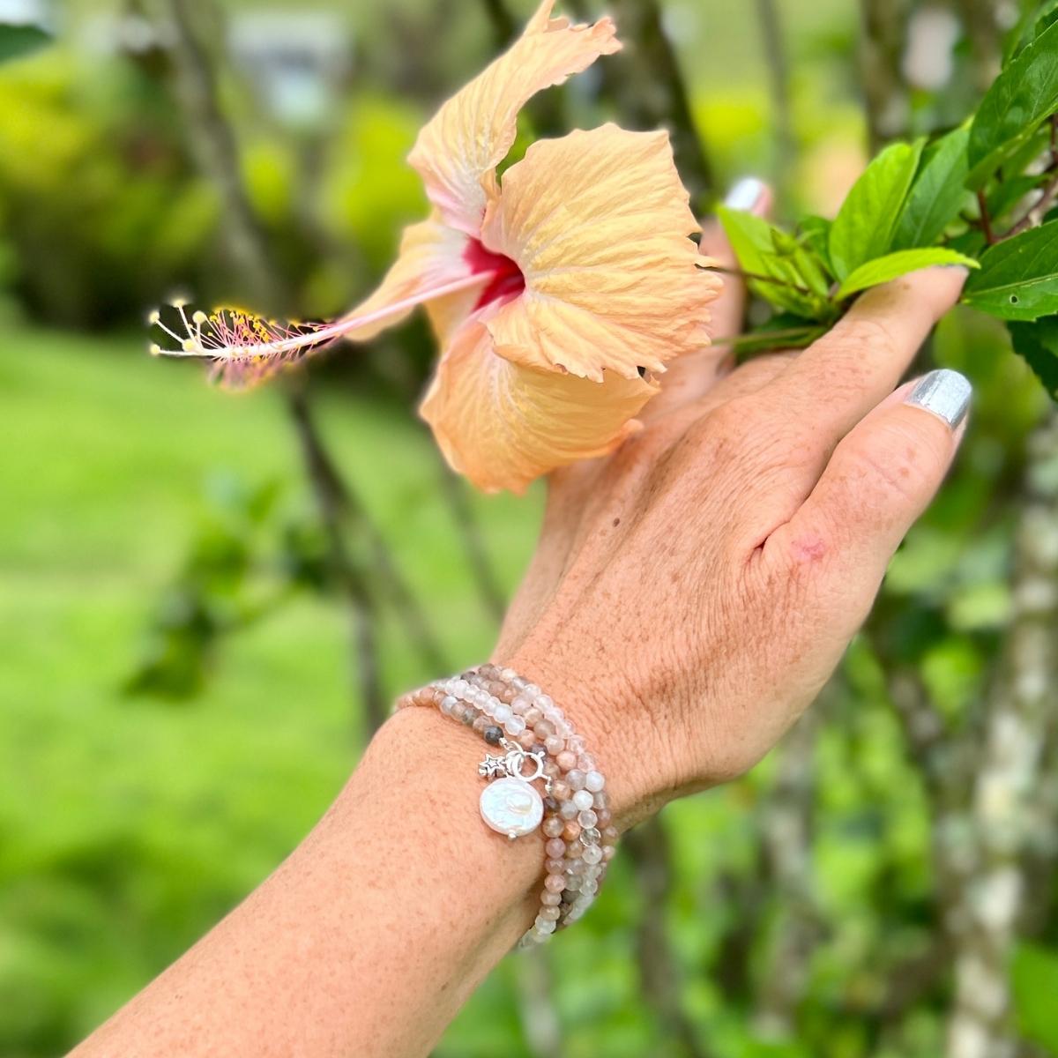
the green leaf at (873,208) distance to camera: 45 centimetres.
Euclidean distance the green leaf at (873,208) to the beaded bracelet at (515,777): 17 centimetres.
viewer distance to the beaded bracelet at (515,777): 44 centimetres.
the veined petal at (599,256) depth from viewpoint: 43 centimetres.
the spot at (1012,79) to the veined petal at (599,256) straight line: 11 centimetres.
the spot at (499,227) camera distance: 45 centimetres.
